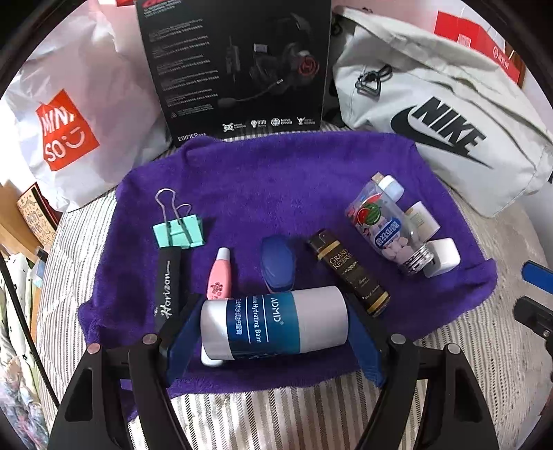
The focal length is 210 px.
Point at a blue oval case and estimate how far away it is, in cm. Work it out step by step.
Pixel: (278, 263)
Edges: (260, 265), (295, 261)
Size in the image = sqrt((295 - 260)**2 + (265 - 261)**2) = 35 px
True size ~ 2.1 cm
Depth = focal length * true size / size in the image = 210 * 2.1 / 35 = 12.6 cm
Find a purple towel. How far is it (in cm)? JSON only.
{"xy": [270, 187], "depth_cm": 20.5}
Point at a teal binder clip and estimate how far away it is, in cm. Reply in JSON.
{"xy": [180, 230], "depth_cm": 16.5}
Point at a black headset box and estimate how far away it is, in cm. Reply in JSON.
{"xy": [238, 66], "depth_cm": 17.8}
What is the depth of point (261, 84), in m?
0.203
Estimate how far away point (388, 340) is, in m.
0.070
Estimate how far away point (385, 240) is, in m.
0.149
